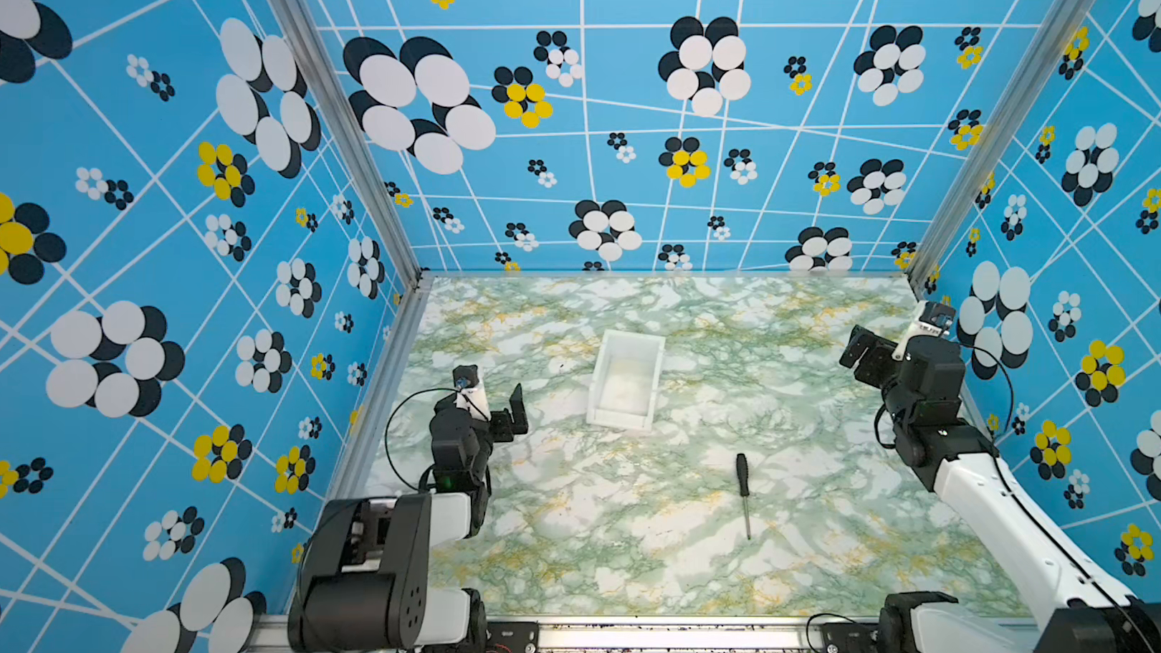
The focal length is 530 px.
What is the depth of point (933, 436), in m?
0.597
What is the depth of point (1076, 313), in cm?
82.1
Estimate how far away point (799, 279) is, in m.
1.222
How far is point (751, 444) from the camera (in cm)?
95.5
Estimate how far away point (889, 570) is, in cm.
82.2
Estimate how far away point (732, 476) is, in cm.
91.6
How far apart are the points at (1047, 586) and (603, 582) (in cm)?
57.2
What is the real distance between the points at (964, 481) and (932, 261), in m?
0.787
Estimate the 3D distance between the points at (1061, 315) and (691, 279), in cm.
67.1
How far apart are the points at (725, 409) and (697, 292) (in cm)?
30.3
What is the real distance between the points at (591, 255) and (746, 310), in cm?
37.5
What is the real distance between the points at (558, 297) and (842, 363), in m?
0.632
